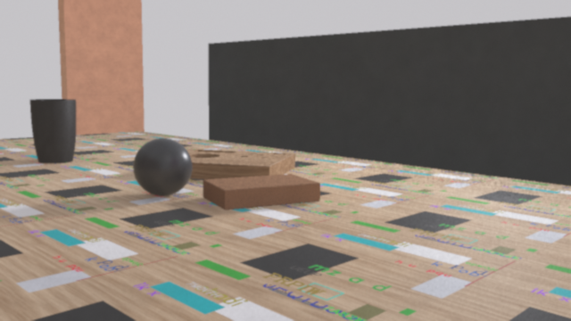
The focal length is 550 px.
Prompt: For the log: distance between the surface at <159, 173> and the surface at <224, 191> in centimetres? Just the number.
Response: 9

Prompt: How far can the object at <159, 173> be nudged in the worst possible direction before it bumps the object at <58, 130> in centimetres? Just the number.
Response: 29

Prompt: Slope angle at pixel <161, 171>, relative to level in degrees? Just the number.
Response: 89

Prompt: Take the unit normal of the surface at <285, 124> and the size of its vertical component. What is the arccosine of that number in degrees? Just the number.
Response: 90

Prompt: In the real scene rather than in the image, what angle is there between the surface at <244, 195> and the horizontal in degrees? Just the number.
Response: 90

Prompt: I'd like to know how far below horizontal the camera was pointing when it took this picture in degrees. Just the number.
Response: 8

